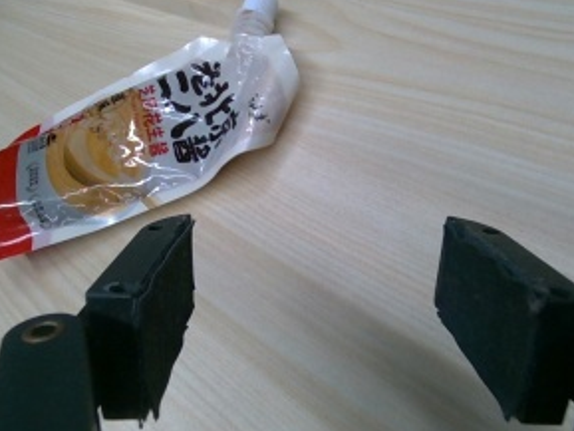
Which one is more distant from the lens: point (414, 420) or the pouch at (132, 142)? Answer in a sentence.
Of point (414, 420) and the pouch at (132, 142), the more remote from the camera is the pouch at (132, 142).

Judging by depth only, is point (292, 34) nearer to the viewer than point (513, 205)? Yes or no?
no

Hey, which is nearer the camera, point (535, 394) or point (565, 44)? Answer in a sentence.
Point (535, 394) and point (565, 44) differ in depth, and the closer of them is point (535, 394).

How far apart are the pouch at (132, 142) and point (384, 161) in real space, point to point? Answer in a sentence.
The 3D distance between the pouch at (132, 142) and point (384, 161) comes to 11.3 cm.

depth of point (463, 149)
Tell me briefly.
The camera depth at point (463, 149) is 16.1 cm.

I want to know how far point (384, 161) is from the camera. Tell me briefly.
The range from the camera to point (384, 161) is 16.9 cm.

